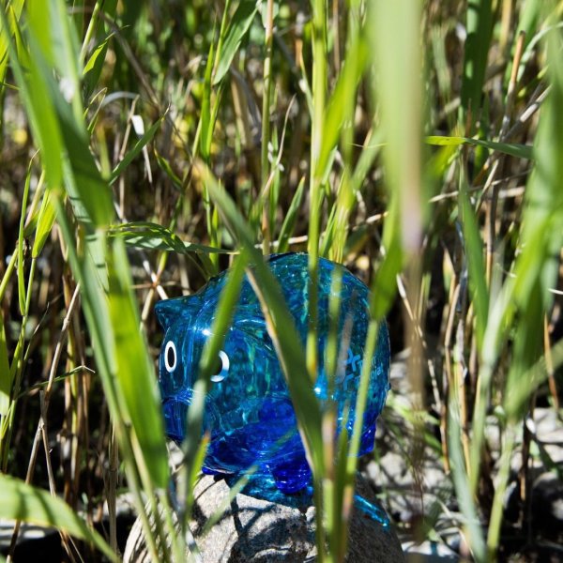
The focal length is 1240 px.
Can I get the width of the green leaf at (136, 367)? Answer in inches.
Around 0.5 in, I'd say.

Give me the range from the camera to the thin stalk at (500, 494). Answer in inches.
Close to 17.5 in.

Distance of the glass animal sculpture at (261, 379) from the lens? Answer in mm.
Somewhere near 554 mm.

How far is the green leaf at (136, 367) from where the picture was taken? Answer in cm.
41.4 cm from the camera.

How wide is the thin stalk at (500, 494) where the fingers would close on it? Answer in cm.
Somewhere near 0.3 cm.

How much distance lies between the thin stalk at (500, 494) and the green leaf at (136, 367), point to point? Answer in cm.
I'd say 13.8 cm.

